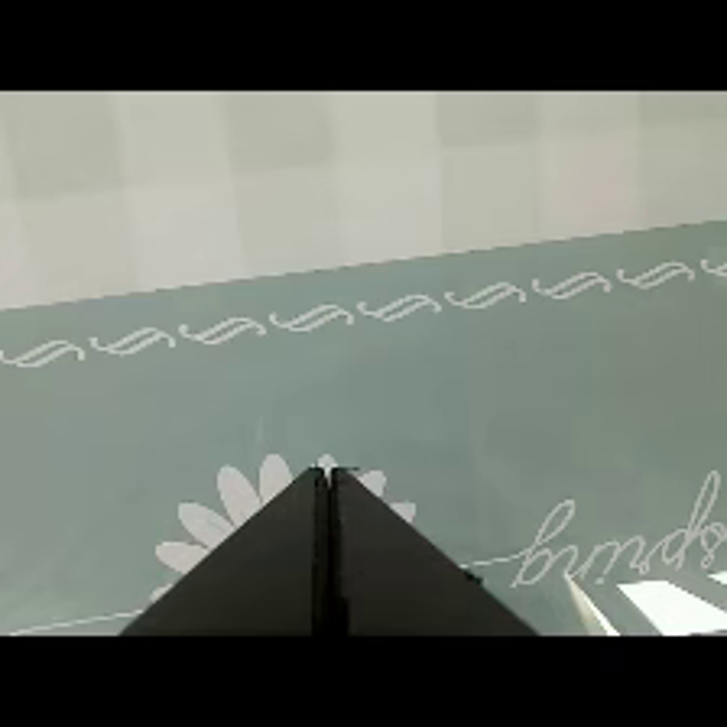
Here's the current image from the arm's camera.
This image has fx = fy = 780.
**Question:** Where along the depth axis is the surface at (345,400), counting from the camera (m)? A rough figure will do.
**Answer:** Maybe 0.31 m.

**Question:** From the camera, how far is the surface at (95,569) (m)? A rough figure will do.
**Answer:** 0.32 m from the camera.

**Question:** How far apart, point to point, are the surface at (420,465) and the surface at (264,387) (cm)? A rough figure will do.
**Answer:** About 7 cm, straight-line.

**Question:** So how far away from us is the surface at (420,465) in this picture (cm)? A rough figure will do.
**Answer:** The camera is 32 cm from the surface at (420,465).

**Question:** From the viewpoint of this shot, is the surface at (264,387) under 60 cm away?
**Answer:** yes

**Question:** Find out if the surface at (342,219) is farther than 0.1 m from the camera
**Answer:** yes

